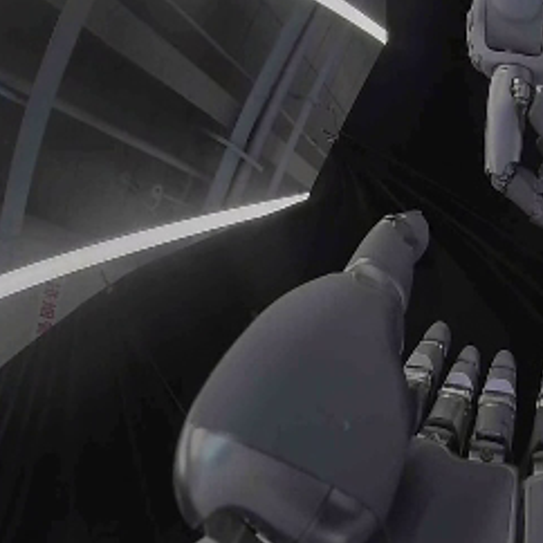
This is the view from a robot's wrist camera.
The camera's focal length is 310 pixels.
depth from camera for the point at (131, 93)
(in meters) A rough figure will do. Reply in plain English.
From the viewpoint of this photo, the point at (131, 93) is 2.1 m away.

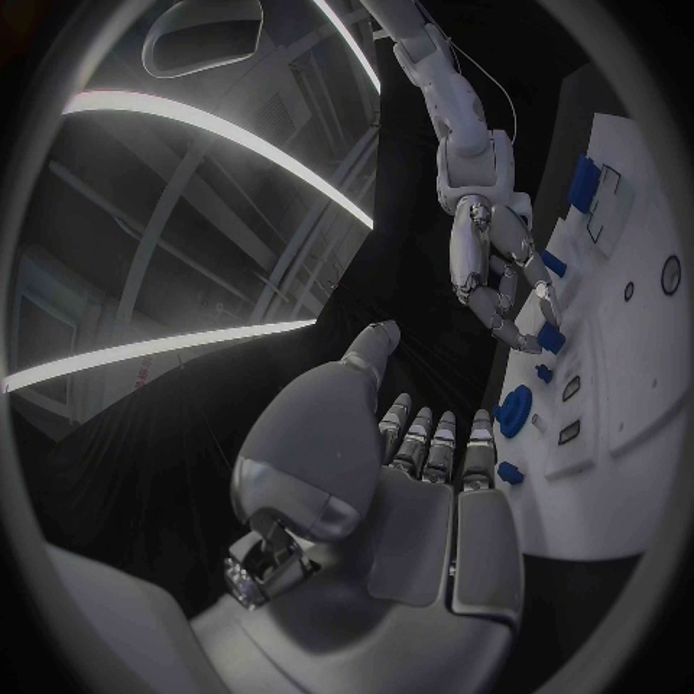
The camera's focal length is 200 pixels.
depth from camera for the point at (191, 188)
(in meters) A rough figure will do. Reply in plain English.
From the viewpoint of this photo, the point at (191, 188) is 1.3 m away.

